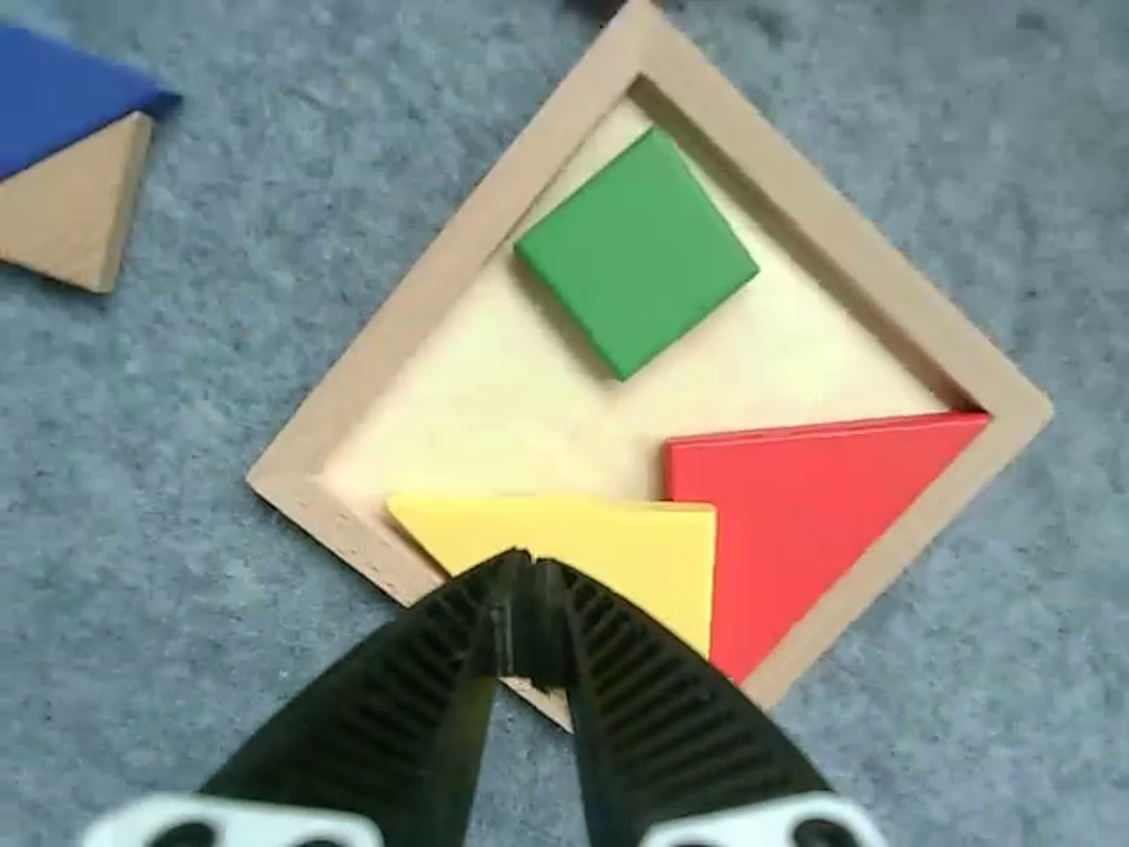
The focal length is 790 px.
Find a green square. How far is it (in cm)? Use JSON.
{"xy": [635, 253], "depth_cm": 15.5}
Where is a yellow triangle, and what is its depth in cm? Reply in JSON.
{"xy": [600, 544], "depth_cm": 16.2}
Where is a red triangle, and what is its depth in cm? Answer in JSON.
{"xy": [812, 503], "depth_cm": 16.8}
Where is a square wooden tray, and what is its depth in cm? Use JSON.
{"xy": [353, 396], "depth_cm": 16.6}
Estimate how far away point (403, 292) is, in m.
0.162
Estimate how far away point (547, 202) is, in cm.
16.2
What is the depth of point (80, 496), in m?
0.170
